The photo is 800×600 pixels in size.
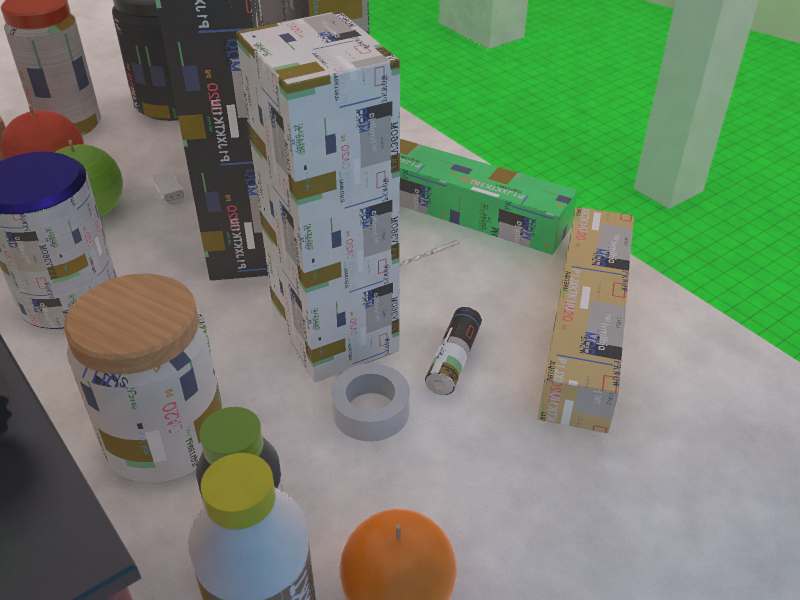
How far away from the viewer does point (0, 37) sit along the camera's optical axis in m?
0.991

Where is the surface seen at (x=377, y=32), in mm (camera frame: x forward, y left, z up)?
(2997, 82, 976)

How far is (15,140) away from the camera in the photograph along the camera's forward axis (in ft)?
2.305

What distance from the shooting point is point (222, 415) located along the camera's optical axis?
1.361ft

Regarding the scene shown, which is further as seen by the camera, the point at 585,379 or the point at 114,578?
the point at 585,379

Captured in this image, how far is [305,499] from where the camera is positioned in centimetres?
49.1

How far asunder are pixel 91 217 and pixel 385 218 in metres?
0.217

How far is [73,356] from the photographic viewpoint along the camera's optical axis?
17.77 inches

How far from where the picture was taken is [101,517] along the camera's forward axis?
0.242 meters

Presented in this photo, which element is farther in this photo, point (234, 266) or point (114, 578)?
point (234, 266)

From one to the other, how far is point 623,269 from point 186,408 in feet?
1.056

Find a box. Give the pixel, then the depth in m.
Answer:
[327,185], 0.468 m

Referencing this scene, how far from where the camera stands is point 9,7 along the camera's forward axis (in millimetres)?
735

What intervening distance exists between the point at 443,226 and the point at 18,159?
0.331m

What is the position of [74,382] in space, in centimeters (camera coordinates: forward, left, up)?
(56.3, 22.3, -5.7)

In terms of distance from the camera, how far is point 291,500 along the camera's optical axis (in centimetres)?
37.8

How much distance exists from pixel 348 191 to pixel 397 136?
0.042 meters

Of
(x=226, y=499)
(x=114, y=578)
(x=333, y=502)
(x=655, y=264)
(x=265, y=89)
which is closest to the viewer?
(x=114, y=578)
